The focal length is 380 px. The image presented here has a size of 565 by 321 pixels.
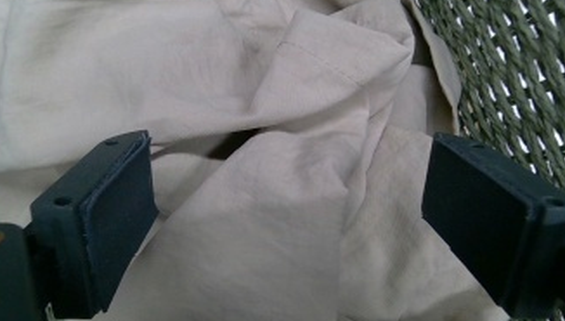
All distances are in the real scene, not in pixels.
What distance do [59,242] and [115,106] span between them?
0.219 ft

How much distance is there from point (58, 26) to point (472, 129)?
193 millimetres

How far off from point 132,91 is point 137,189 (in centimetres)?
4.9

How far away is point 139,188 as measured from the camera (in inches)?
3.54

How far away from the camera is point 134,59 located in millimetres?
126

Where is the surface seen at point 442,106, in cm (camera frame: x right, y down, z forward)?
(7.9, -2.7, 19.0)

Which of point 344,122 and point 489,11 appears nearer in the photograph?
point 344,122

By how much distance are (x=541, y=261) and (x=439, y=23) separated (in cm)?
16.0

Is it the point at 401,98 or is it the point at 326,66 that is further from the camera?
the point at 401,98

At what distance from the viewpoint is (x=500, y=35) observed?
0.166 m

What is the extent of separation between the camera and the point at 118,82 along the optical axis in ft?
0.409

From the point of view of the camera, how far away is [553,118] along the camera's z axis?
0.154 metres

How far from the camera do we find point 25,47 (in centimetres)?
12.3

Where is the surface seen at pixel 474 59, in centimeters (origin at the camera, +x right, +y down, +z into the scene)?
(9.2, -4.9, 18.4)

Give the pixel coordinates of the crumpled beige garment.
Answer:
[245,120]

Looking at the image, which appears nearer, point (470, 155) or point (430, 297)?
point (470, 155)

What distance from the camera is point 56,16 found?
0.124m

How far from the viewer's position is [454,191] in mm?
90
